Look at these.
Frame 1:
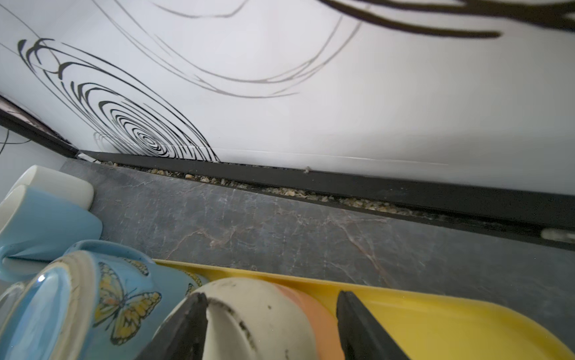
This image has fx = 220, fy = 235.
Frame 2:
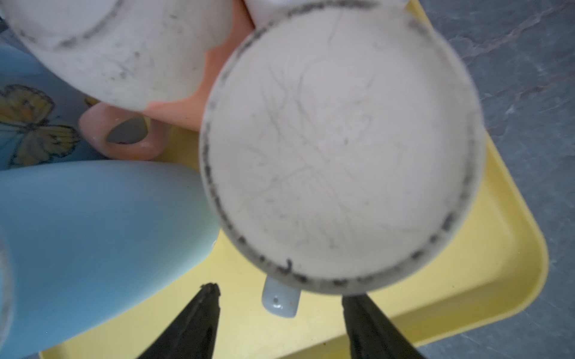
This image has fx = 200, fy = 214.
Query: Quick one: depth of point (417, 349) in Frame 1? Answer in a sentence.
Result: Along the camera's viewing axis, point (417, 349) in Frame 1 is 13.6 centimetres out.
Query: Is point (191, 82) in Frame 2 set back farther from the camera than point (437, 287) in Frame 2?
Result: nope
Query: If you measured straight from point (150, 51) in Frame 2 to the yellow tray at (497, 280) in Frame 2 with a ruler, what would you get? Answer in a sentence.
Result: The real-world distance between point (150, 51) in Frame 2 and the yellow tray at (497, 280) in Frame 2 is approximately 20.8 centimetres.
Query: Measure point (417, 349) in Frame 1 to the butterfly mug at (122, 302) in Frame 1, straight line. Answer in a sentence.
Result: Taking depth into account, point (417, 349) in Frame 1 and the butterfly mug at (122, 302) in Frame 1 are 16.9 centimetres apart.
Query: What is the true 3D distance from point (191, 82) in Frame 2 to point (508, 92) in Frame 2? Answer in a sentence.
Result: Going straight from point (191, 82) in Frame 2 to point (508, 92) in Frame 2 covers 18.2 centimetres.
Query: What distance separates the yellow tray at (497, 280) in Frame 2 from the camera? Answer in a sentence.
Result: From where the picture was taken, the yellow tray at (497, 280) in Frame 2 is about 12.1 centimetres away.
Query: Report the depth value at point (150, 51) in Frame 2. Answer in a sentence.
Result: Seen from the camera, point (150, 51) in Frame 2 lies at a depth of 6.8 centimetres.
